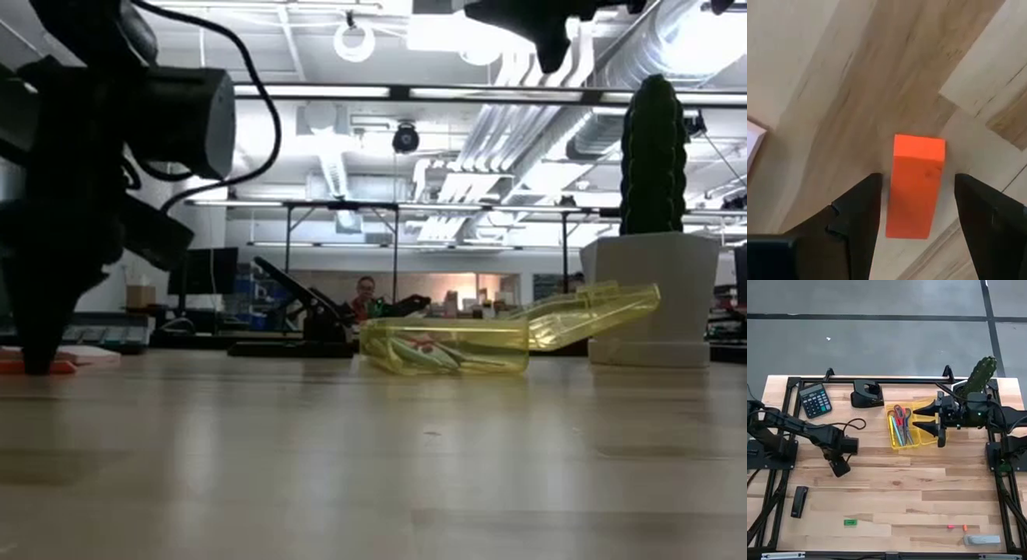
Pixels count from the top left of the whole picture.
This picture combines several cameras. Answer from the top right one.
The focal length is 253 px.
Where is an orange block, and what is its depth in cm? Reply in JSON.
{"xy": [915, 187], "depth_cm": 10.0}
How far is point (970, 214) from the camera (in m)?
0.09
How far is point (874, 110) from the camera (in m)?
0.10
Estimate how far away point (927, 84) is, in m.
0.09
